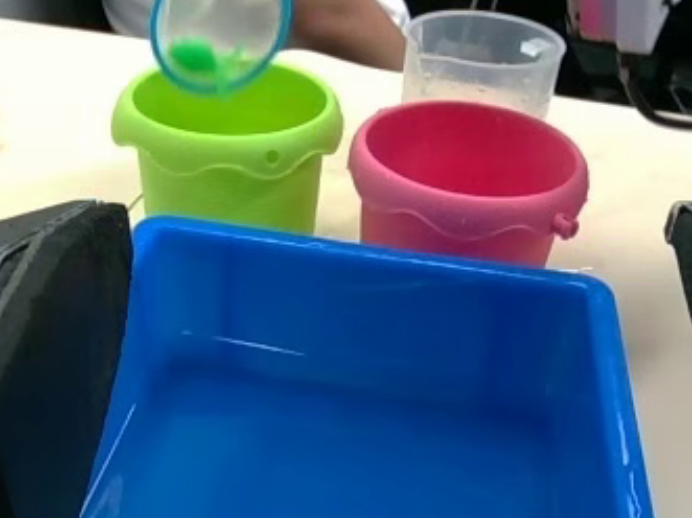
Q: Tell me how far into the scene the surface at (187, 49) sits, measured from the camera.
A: roughly 38.7 centimetres
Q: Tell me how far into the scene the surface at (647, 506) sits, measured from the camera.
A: roughly 20.9 centimetres
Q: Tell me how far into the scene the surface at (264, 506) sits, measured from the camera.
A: roughly 27.8 centimetres
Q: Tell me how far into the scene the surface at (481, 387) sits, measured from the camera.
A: roughly 32.2 centimetres
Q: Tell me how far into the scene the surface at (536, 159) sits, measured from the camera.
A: roughly 35.3 centimetres
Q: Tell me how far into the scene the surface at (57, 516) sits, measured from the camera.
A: roughly 7.1 centimetres
